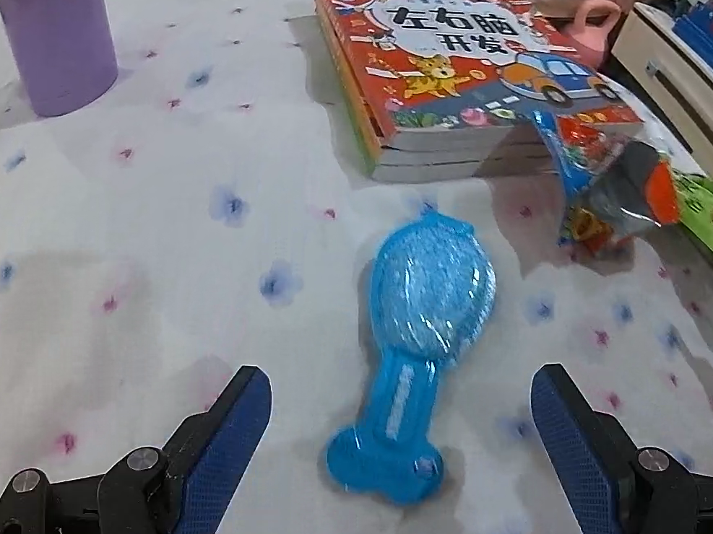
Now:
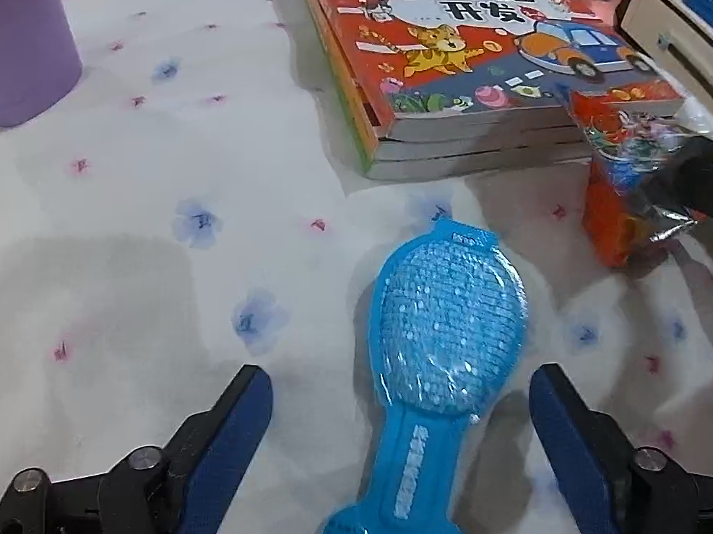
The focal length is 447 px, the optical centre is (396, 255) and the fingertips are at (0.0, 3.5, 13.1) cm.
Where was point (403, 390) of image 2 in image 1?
[395, 339]
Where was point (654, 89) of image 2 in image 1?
[616, 114]
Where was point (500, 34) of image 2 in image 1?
[485, 65]
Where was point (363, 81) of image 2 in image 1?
[370, 99]
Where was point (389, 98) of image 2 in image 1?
[391, 115]
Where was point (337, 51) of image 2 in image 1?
[349, 73]
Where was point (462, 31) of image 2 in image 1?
[453, 61]
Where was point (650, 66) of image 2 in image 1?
[616, 94]
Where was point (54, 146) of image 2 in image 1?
[96, 136]
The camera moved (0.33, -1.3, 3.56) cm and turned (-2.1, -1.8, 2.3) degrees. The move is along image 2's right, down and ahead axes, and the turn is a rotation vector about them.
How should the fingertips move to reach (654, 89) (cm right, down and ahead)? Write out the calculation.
Match in image 1: (616, 114)
Lens distortion: too large to triangulate
Depth ≈ 17.8 cm
Right of the camera ≈ 12.4 cm
Down from the camera ≈ -8.0 cm
Offset = (right, down, depth) − fingertips = (12.4, -8.0, 17.8) − (0.0, 3.5, 13.1) = (12.4, -11.5, 4.7) cm
If I closed now, would that point be between the fingertips? no
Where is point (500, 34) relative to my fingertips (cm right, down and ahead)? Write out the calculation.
Match in image 1: (485, 65)
Lens distortion: too large to triangulate
Depth ≈ 17.8 cm
Right of the camera ≈ 4.6 cm
Down from the camera ≈ -9.9 cm
Offset = (right, down, depth) − fingertips = (4.6, -9.9, 17.8) − (0.0, 3.5, 13.1) = (4.6, -13.4, 4.7) cm
If I closed now, would that point be between the fingertips? no
